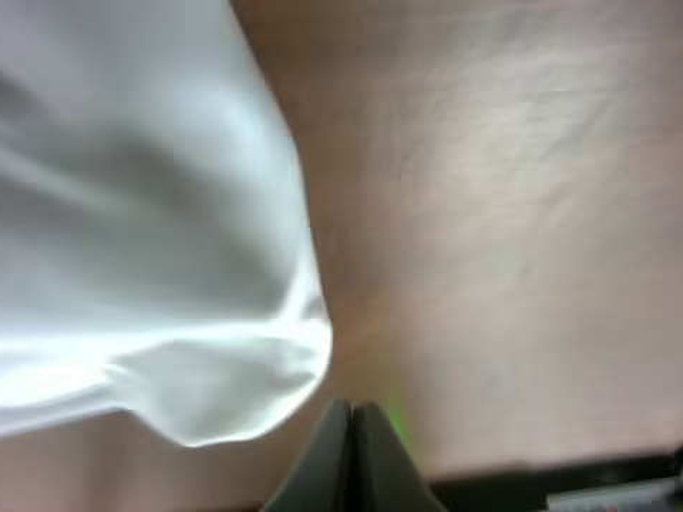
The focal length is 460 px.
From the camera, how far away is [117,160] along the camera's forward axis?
0.096m

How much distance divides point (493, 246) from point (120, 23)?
0.100 meters

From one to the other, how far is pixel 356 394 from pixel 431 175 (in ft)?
0.383

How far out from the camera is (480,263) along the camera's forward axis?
131 millimetres

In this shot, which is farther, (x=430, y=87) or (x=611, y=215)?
(x=611, y=215)

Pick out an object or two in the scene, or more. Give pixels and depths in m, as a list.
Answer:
- white cloth (87,226): 0.107 m

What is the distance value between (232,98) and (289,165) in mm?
19

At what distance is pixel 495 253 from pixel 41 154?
0.111 metres

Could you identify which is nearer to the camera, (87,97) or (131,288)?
(87,97)

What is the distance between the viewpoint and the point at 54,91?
0.274 feet

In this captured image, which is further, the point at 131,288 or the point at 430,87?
the point at 131,288

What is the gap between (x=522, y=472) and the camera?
319 millimetres

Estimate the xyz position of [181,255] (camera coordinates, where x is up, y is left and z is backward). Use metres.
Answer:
(0.000, 0.040, -0.115)

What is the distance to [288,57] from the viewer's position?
0.081 meters

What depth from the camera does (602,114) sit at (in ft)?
0.315

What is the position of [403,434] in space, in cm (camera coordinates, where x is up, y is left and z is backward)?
(-9.1, -3.2, -23.4)

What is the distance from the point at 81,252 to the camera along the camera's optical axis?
0.361 feet

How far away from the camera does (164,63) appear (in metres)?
0.081
